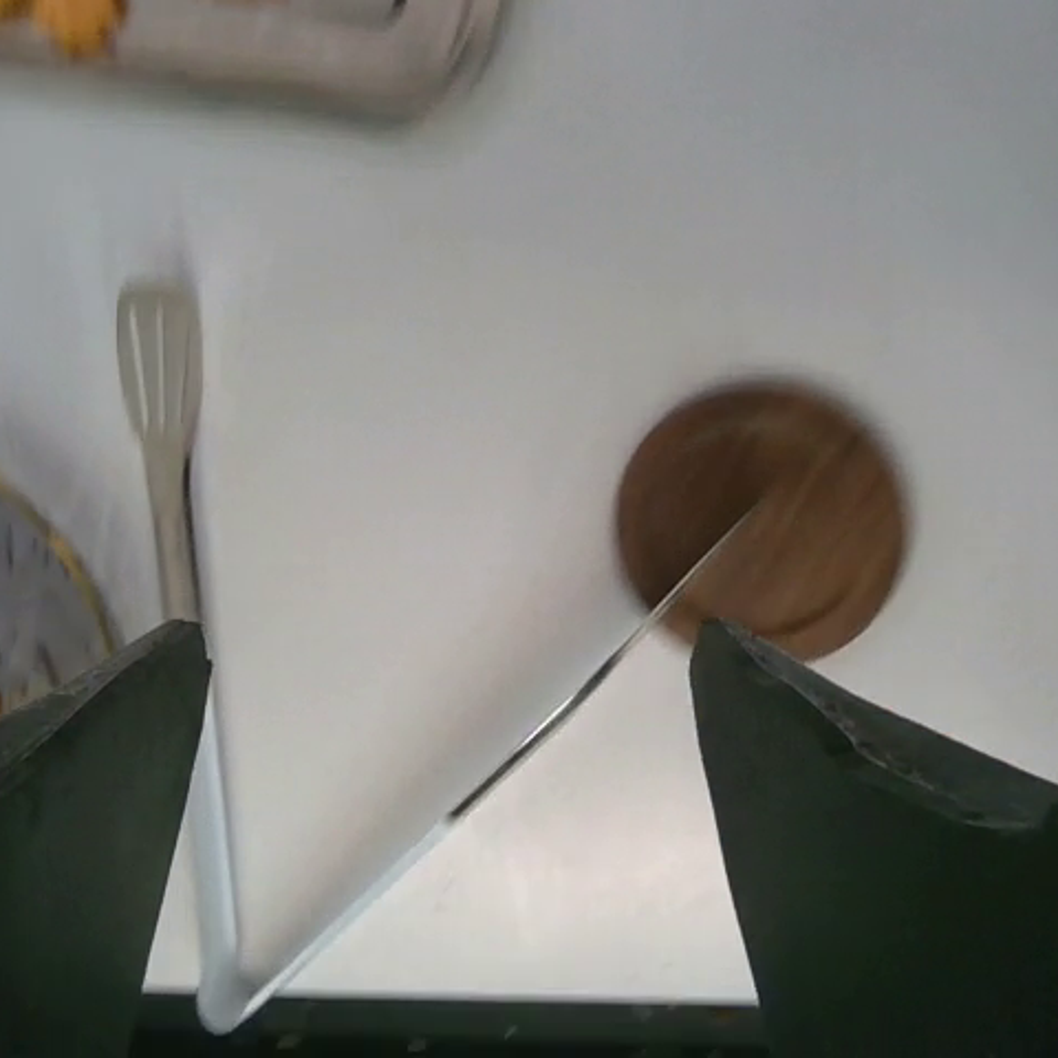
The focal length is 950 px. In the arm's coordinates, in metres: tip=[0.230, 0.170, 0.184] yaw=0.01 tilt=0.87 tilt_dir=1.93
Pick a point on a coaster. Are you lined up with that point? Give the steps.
Coaster: pixel (759, 441)
Spot straight below the gripper: (649, 536)
Gap right in the picture: about 0.033 m
Gap up in the picture: about 0.032 m
Picture right, in the arm's axes = (cos(yaw), sin(yaw)) = (cos(0.01), sin(0.01)) = (1.000, 0.010)
Picture up, in the arm's axes = (-sin(yaw), cos(yaw)) = (-0.010, 1.000)
Move = gap right * picture right + gap up * picture up = 0.033 * (1.000, 0.010) + 0.032 * (-0.010, 1.000) = (0.033, 0.032) m
Target = tip + move = (0.230, 0.170) + (0.033, 0.032) = (0.263, 0.202) m
Length of the move = sqrt(0.033^2 + 0.032^2) = 0.046 m
Lined up (within 0.02 m)? 0.046 >= 0.02, so no
